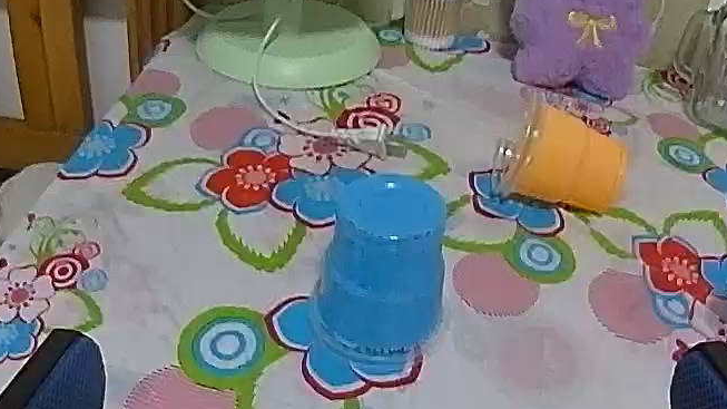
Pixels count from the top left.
Side to side, the width of the blue cup at column 379, row 299 is about 0.060 m.
Looking through the camera, the orange cup at column 558, row 158 is about 0.446 m away.
The estimate for the length of the blue cup at column 379, row 299 is 0.101 m.
